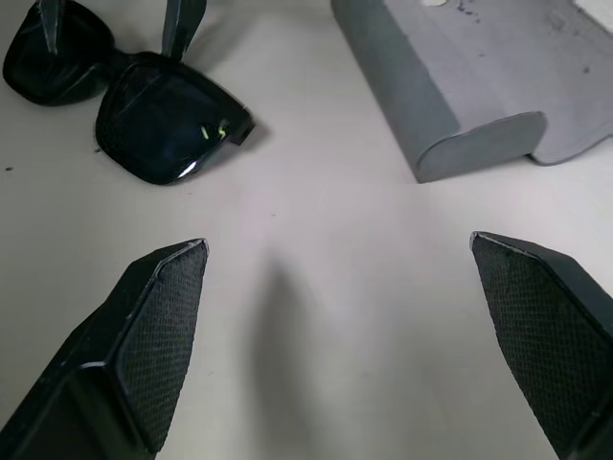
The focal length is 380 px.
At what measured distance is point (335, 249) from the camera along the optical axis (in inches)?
5.83

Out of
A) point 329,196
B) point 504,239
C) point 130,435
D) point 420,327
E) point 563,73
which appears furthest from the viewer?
point 563,73

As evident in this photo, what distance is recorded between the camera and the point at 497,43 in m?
0.228

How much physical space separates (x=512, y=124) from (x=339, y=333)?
0.373 ft

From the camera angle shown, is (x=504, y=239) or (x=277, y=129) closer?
(x=504, y=239)

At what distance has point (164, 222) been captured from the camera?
15.2 centimetres

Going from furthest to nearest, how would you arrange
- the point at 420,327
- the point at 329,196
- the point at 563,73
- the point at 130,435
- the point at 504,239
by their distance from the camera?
1. the point at 563,73
2. the point at 329,196
3. the point at 420,327
4. the point at 504,239
5. the point at 130,435

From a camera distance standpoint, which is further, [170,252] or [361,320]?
[361,320]

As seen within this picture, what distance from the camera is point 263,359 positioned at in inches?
4.89

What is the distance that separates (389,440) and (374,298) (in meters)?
0.045

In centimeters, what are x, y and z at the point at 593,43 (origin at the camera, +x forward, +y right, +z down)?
(23.4, 17.8, -11.4)

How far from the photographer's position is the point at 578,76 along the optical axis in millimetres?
217

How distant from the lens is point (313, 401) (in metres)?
0.118

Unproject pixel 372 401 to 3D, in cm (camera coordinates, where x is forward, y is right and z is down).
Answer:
(11.8, 2.1, 5.4)

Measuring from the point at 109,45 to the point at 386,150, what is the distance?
143 mm

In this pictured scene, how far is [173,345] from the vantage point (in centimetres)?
7.5

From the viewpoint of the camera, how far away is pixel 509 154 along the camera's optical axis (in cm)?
17.4

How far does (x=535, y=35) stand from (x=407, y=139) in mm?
135

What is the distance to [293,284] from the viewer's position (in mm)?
139

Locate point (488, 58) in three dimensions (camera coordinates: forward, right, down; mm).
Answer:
(221, 108, -99)

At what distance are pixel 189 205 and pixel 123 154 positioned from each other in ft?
0.127

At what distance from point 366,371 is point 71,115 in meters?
0.178

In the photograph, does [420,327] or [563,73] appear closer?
[420,327]
